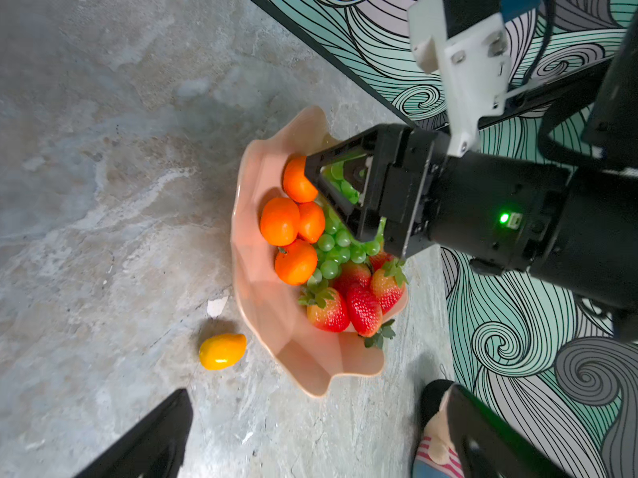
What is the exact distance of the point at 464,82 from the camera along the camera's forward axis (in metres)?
0.157

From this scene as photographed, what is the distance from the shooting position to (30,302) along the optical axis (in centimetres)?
15.4

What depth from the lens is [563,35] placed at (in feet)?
1.462

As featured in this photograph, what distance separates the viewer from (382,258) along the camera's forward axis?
1.043 ft

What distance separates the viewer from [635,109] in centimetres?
10.0

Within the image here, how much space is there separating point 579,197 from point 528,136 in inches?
24.04

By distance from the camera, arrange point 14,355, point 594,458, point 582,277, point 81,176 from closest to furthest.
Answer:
point 582,277
point 14,355
point 81,176
point 594,458

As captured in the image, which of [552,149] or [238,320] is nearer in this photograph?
[552,149]

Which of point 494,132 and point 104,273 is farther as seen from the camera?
point 494,132

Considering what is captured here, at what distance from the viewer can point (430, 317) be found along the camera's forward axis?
21.48 inches

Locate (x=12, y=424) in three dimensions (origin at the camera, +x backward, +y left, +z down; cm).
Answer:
(-14.2, 16.4, 9.3)

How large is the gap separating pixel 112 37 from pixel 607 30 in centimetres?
68.6

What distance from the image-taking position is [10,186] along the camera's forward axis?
0.507 ft

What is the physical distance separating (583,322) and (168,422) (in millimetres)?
732

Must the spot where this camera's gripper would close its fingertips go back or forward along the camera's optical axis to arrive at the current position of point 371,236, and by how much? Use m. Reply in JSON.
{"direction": "forward", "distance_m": 0.079}

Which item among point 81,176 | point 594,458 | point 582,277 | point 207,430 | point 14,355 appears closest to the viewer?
point 582,277

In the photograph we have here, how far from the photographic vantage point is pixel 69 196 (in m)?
0.172

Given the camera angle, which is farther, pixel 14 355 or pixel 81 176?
pixel 81 176

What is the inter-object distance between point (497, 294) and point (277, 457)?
59.1cm

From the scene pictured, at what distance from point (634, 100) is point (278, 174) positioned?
0.738 feet

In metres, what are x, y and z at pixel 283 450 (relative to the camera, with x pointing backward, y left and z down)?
(-0.259, 0.035, 0.194)

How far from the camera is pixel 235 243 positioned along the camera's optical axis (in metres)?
0.198

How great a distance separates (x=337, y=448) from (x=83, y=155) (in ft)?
1.178

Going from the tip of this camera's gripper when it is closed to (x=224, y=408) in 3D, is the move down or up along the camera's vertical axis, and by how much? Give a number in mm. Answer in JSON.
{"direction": "down", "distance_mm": 81}

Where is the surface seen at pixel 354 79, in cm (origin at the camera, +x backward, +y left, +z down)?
(-48.3, -6.3, -26.4)

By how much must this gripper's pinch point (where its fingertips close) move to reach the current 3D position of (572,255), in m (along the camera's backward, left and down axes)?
(-0.027, -0.114, -0.046)

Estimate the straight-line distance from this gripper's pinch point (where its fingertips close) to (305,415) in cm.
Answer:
22.8
